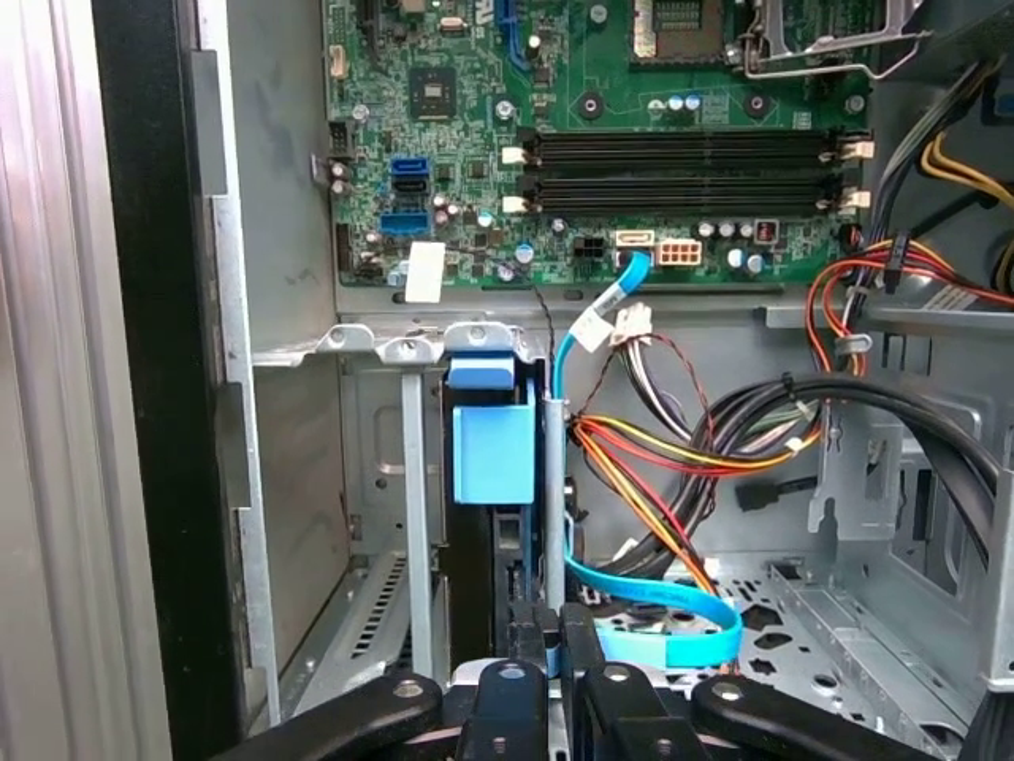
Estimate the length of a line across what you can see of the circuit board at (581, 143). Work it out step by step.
Actual span: about 22.5 cm
Edges: (335, 143), (837, 143)
Apparent span = 837 - 335 = 502 px
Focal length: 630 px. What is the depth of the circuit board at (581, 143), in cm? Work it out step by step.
Depth = focal length * actual span / apparent span = 630 * 22.5 / 502 = 28.2 cm
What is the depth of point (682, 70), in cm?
27.9
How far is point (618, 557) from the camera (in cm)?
26.3
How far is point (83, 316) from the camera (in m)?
0.321
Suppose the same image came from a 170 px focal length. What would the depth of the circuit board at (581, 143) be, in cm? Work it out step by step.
Depth = focal length * actual span / apparent span = 170 * 22.5 / 502 = 7.6 cm
